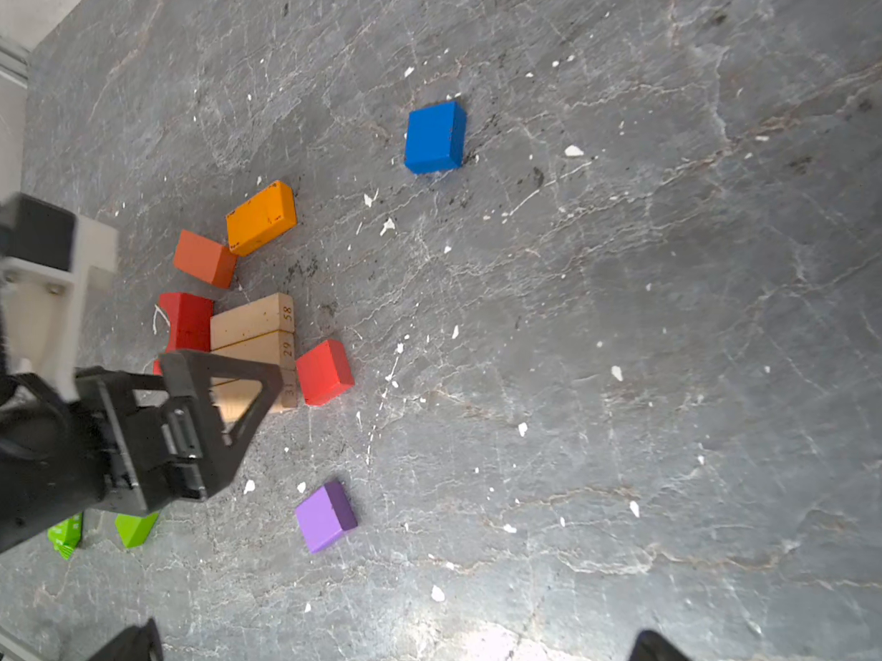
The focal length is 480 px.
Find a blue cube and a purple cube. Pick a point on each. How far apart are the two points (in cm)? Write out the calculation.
Blue cube: at (433, 123), depth ≈ 26.8 cm
Purple cube: at (323, 513), depth ≈ 29.0 cm
Gap in the image plane ≈ 21.9 cm
Depth gap = 29.0 − 26.8 = 2.2 cm
Total distance = √(gap in the image plane² + depth gap²) = √(21.9² + 2.2²) = 22.0 cm
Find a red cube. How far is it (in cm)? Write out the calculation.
Location: (323, 368)
Opposite edges: (315, 348), (331, 399)
Span in pixels = √((331 − 315)² + (399 − 348)²) = 53 px
Physical span ≈ 3.3 cm
Depth = focal length × physical span ÷ span in pixels = 480 × 3.3 ÷ 53 = 29.9 cm
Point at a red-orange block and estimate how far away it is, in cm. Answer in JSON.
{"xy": [204, 257], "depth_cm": 37.6}
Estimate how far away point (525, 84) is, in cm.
25.5
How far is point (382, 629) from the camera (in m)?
0.279
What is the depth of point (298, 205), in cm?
34.3
